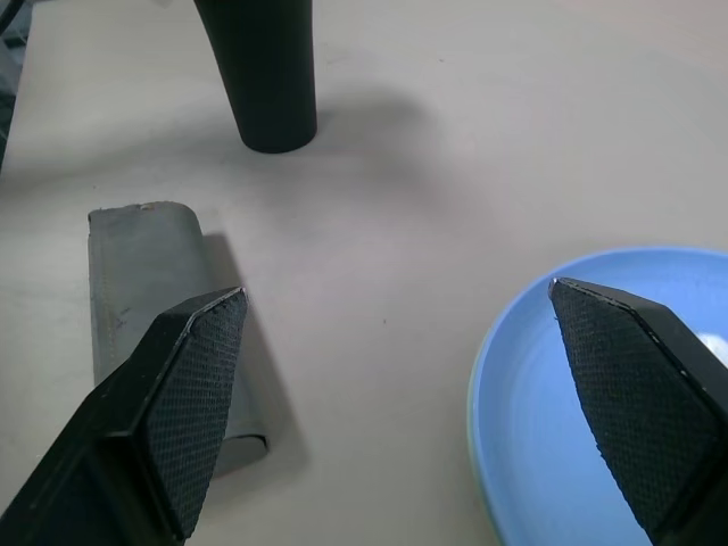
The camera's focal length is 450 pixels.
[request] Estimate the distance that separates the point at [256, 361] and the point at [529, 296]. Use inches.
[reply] approximately 5.0 inches
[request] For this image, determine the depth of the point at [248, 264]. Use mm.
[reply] approximately 255 millimetres
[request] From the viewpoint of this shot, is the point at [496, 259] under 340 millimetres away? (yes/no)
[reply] yes
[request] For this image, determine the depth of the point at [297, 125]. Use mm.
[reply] approximately 319 millimetres
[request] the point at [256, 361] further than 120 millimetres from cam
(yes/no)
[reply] yes
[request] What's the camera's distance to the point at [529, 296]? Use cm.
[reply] approximately 19.6 centimetres
